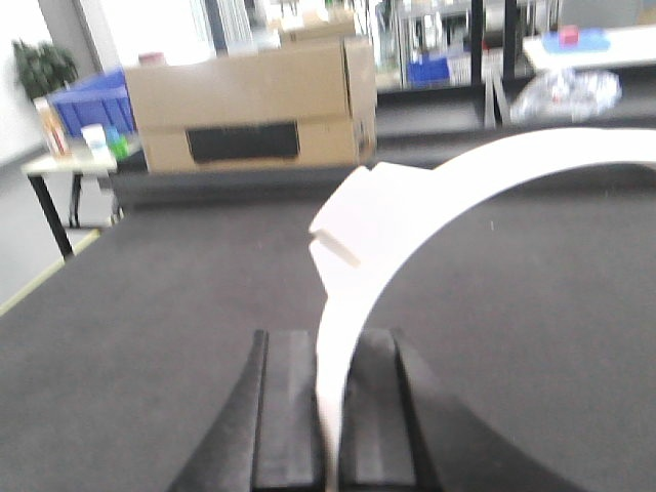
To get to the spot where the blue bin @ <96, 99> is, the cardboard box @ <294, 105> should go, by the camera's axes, 26.3 inches left, 7.0 inches up and 26.1 inches forward.
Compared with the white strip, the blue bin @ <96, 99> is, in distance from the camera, farther.
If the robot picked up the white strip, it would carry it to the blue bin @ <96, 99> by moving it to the left in the frame.
